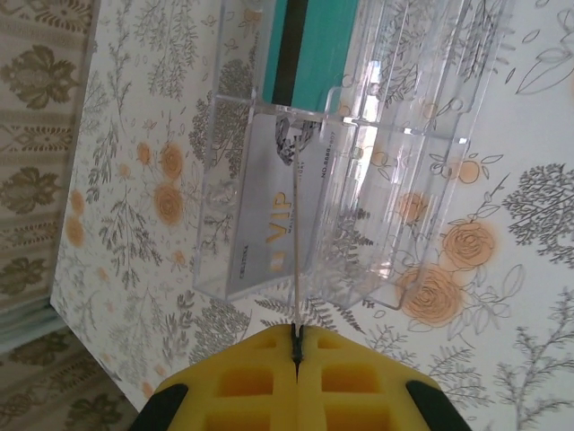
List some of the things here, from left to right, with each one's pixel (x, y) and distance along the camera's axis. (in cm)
- silver VIP card: [263, 252]; 17.6 cm
- clear plastic box: [344, 175]; 23.5 cm

